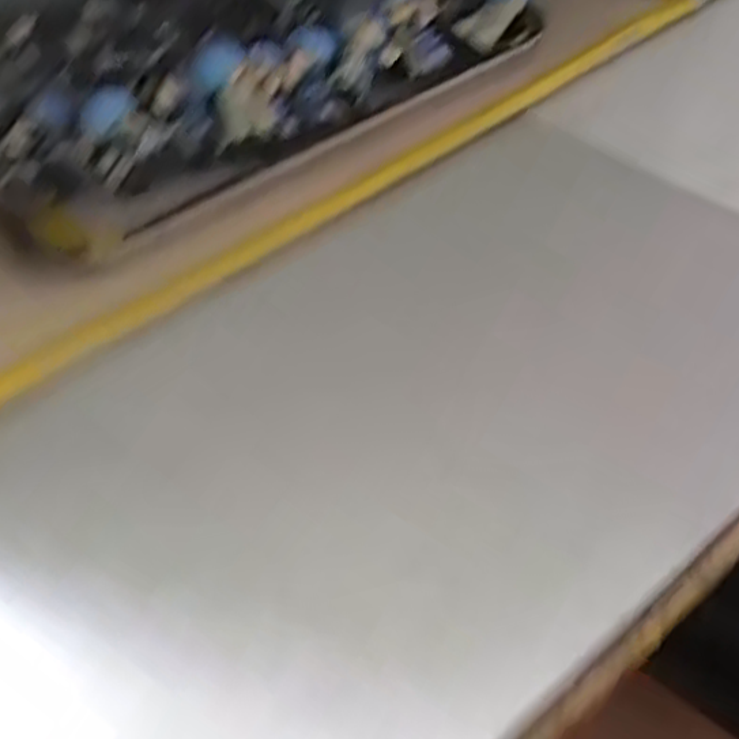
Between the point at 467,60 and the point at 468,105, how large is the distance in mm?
32

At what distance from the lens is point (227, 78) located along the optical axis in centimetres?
50.1

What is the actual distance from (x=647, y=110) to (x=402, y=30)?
0.15m

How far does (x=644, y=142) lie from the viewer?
1.691ft

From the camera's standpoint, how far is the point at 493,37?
0.56m

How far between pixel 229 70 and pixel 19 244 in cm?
14.6

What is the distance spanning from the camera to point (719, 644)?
0.52 m

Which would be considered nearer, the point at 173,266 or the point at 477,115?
the point at 173,266

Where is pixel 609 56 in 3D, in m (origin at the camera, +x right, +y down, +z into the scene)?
(0.144, -0.189, 0.553)

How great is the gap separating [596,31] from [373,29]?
22.4cm

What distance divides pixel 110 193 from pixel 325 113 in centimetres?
12.8

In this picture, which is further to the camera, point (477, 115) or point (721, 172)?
point (477, 115)

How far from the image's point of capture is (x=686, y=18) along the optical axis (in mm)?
577

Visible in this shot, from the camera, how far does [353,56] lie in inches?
21.01

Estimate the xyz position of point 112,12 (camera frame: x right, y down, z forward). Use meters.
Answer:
(-0.168, -0.232, 0.597)

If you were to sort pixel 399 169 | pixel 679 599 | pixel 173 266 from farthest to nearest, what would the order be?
pixel 399 169 > pixel 173 266 > pixel 679 599

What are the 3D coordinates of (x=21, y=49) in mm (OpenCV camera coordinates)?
(-200, -183, 527)

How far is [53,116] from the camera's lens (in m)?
0.52

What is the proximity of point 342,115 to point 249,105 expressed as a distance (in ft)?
0.17

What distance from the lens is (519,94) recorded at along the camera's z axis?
55.4cm

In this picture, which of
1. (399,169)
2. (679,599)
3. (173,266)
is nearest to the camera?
(679,599)

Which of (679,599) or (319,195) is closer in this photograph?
(679,599)

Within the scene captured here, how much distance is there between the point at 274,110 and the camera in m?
0.52
